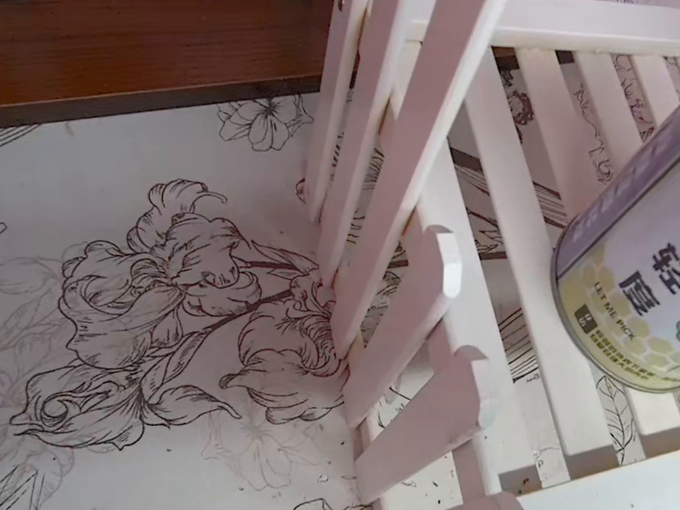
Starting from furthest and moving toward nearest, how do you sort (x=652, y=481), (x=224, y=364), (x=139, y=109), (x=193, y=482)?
(x=139, y=109) > (x=224, y=364) > (x=193, y=482) > (x=652, y=481)

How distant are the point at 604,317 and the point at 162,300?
0.222 m

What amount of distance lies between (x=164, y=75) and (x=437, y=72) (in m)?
0.241

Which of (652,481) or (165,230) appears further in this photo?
(165,230)

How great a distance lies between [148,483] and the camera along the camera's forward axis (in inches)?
11.05

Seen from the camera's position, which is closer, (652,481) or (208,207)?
(652,481)

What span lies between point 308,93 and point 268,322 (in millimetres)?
145

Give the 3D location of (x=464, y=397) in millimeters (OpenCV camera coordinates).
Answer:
(33, 35, 149)

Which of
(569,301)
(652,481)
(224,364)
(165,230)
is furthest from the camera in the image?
(165,230)

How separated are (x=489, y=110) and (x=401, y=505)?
183 mm

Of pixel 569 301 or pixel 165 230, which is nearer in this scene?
pixel 569 301

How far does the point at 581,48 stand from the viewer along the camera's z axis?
254 millimetres

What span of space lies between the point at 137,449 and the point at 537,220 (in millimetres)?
204

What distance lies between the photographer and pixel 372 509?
0.929ft

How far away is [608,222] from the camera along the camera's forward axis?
171mm

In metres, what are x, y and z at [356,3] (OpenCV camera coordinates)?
(0.008, -0.084, 0.222)

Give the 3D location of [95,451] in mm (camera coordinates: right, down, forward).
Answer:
(-106, 84, 284)

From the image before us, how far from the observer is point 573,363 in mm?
190

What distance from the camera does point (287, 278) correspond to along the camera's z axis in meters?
0.332

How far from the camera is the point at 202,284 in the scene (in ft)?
1.065

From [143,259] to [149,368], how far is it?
54 millimetres

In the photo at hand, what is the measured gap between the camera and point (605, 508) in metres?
0.158

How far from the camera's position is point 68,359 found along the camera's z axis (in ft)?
0.989
